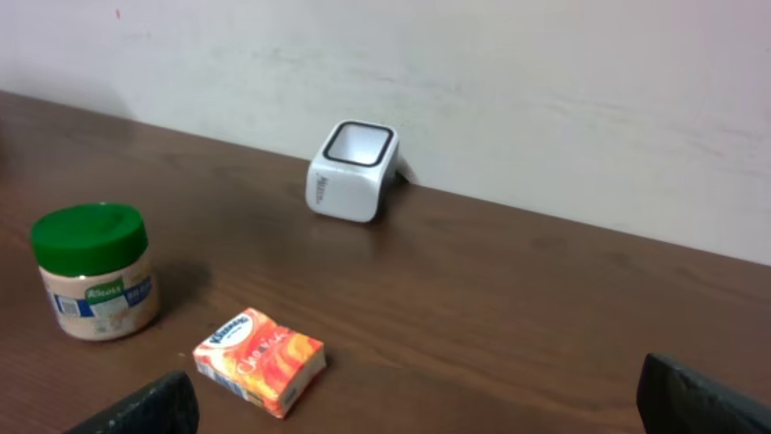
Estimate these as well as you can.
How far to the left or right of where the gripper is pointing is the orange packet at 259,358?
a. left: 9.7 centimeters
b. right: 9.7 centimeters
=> a
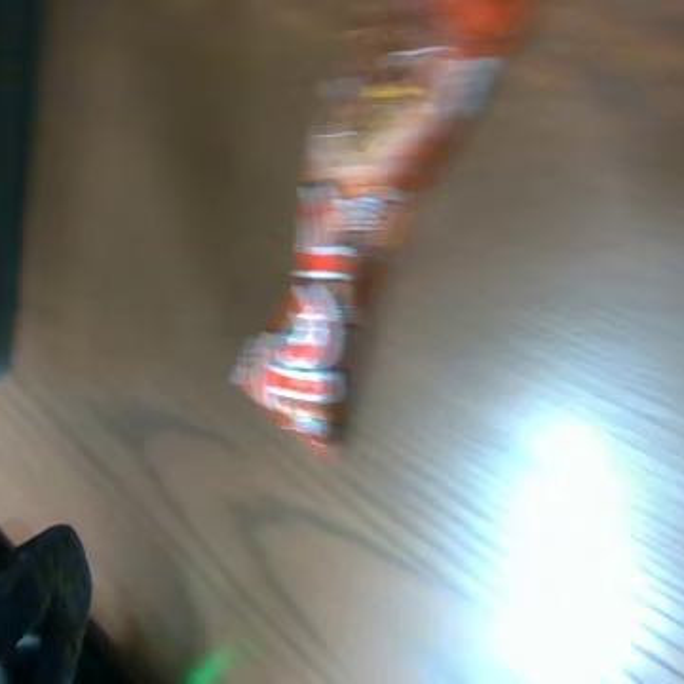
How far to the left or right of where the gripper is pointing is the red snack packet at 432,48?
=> Right: 1.5 centimeters.
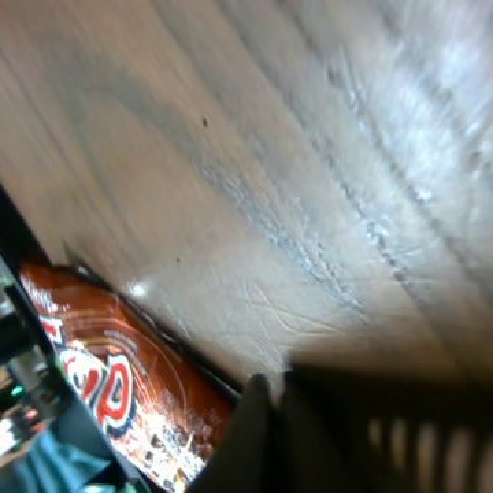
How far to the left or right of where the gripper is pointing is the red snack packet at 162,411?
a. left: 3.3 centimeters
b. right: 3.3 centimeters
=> a
